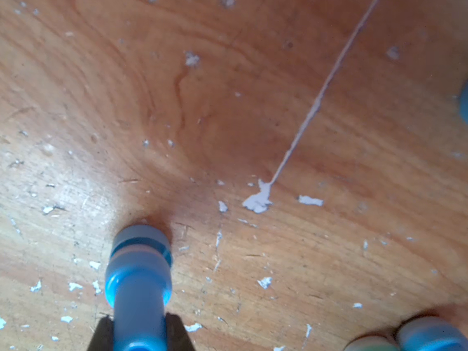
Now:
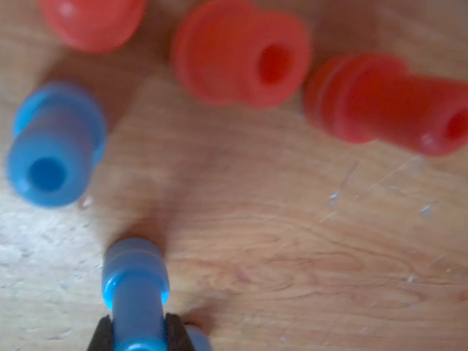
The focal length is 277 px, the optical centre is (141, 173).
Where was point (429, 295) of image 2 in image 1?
out of view
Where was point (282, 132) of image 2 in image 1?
out of view
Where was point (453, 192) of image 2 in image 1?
out of view
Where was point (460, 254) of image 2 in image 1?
out of view
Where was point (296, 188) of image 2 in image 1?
out of view
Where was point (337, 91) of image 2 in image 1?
out of view
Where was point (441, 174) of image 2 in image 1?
out of view
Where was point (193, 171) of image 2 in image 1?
out of view
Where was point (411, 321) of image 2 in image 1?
out of view
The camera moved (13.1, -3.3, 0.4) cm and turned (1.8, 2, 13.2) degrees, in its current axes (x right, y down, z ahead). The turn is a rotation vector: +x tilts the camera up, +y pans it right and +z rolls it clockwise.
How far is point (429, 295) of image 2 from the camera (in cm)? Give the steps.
In image 1: out of view, so can't triangulate
Depth ≈ 15.4 cm
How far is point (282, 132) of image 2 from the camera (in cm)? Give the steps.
In image 1: out of view, so can't triangulate
Depth ≈ 10.3 cm
